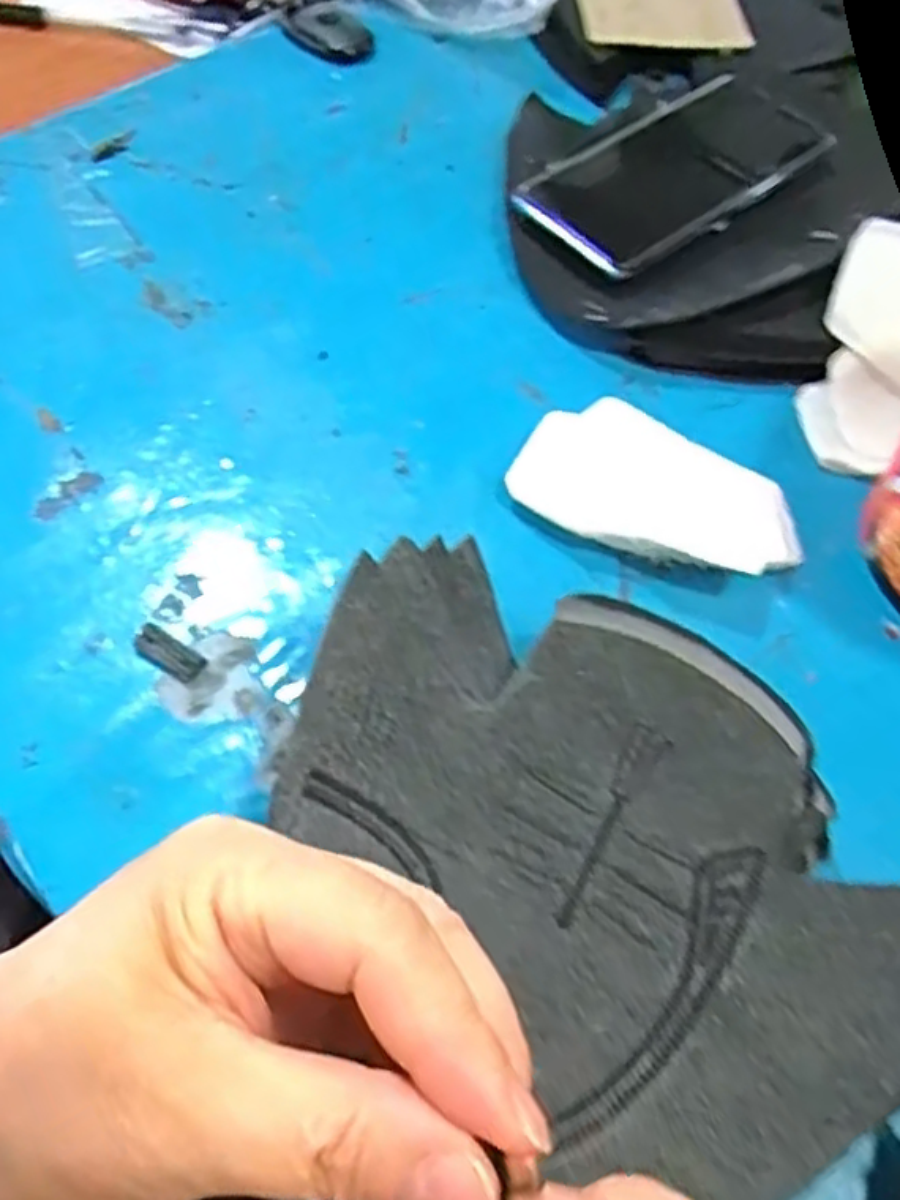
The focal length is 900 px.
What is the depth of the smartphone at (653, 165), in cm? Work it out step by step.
Edges: (560, 242), (786, 102)
Real span parallel to the image plane ≈ 12.9 cm
Span in the image = √((786 − 560)² + (242 − 102)²) = 266 px
Depth = focal length × real span / span in the image = 900 × 12.9 / 266 = 43.6 cm
